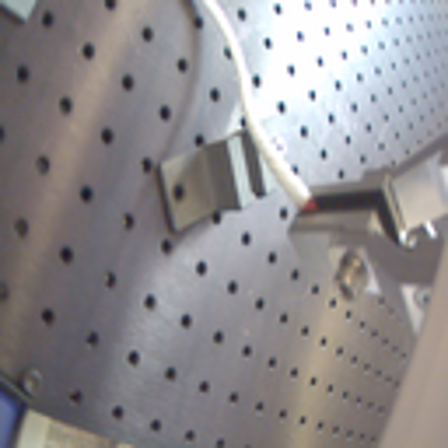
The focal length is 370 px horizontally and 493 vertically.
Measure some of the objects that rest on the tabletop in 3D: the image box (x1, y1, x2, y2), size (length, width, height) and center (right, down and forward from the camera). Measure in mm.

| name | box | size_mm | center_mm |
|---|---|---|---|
| metal bracket | [161, 130, 276, 231] | [55, 30, 28] | [-4, -18, 201] |

